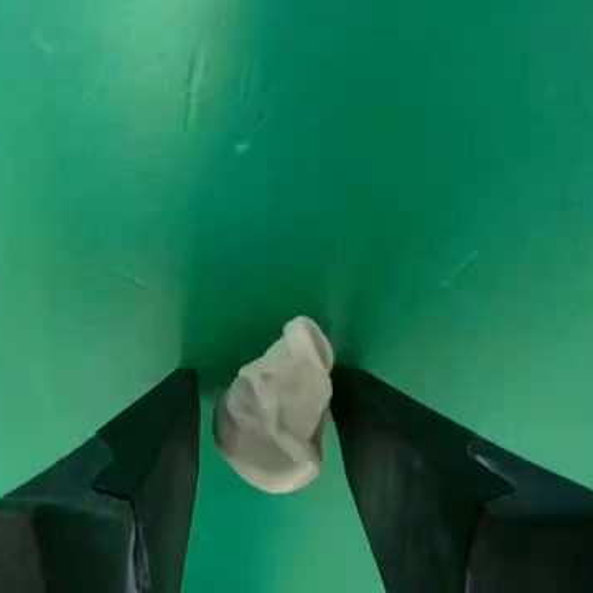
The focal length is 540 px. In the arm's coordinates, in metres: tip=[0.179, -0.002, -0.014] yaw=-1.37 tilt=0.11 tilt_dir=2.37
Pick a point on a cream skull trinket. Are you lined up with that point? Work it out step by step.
Cream skull trinket: at (275, 409)
Going straight down, the gripper lands at: (268, 394)
Offset right in the image ≈ 0.001 m
Offset up in the image ≈ 0.005 m (as if seen from straight overhead; perspective puts the point's pixel below the landing spot)
Image right, in the arm's axes = (cos(yaw), sin(yaw)) = (cos(-1.37), sin(-1.37)) = (0.199, -0.980)
Image up, in the arm's axes = (-sin(yaw), cos(yaw)) = (0.980, 0.199)
Move = offset right * image right + offset up * image up = 0.001 * (0.199, -0.980) + 0.005 * (0.980, 0.199) = (0.005, 0.000) m
Target = tip + move = (0.179, -0.002) + (0.005, 0.000) = (0.184, -0.002) m
Length of the move = sqrt(0.005^2 + 0.000^2) = 0.005 m
Lined up (within 0.02 m)? 0.005 < 0.02, so yes
